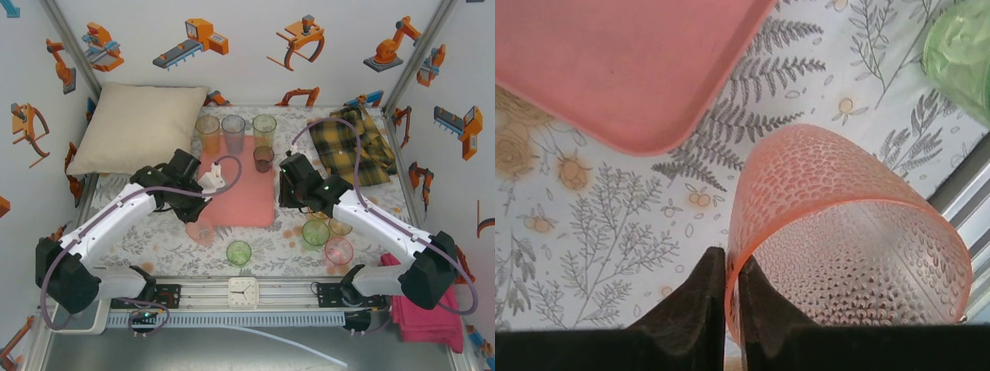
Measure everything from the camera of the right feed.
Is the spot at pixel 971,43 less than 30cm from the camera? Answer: yes
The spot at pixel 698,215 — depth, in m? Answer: approx. 0.278m
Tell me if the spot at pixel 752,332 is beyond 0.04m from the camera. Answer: yes
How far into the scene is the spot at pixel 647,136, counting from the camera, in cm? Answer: approx. 25.0cm
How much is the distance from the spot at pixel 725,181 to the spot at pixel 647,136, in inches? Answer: approx. 2.2in
